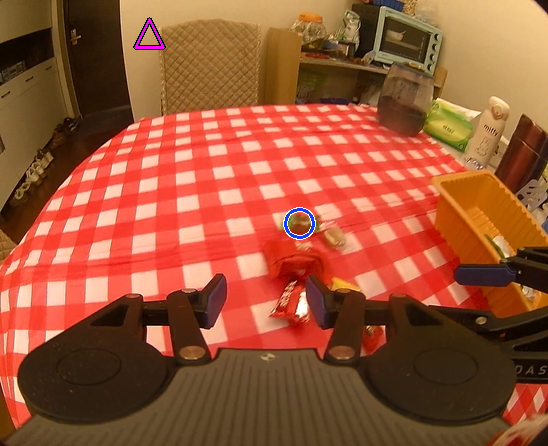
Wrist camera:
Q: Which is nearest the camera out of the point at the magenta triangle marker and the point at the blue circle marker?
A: The point at the blue circle marker
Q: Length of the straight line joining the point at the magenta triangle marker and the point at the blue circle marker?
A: 122.3 centimeters
